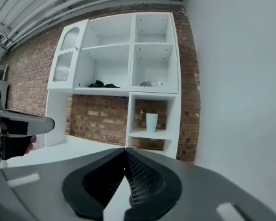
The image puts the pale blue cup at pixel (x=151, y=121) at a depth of 25 in.
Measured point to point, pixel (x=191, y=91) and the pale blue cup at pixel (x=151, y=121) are 21 in apart.
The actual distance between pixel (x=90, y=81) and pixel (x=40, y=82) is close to 38 in.
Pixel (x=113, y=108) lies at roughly 35 in from the camera.
